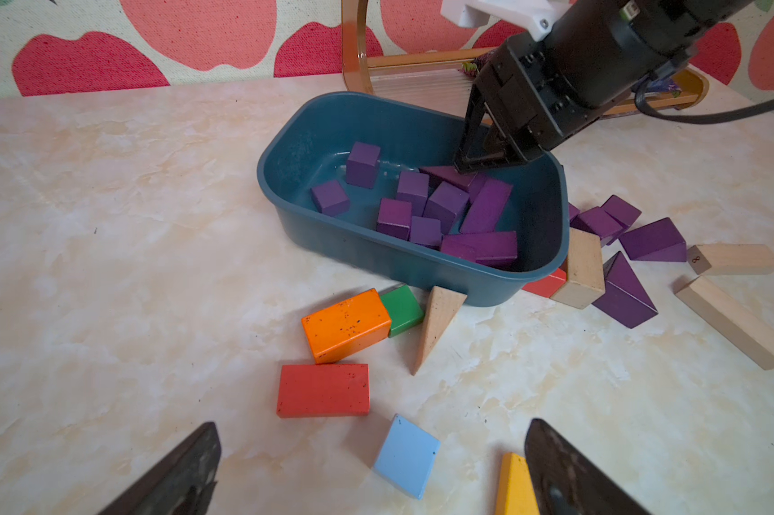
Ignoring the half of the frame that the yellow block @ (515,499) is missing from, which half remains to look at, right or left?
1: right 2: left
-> 1
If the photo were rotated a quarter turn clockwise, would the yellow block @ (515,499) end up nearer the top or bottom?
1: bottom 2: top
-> 1
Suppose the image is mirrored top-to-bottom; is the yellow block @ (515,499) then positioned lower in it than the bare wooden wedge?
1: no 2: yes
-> 1
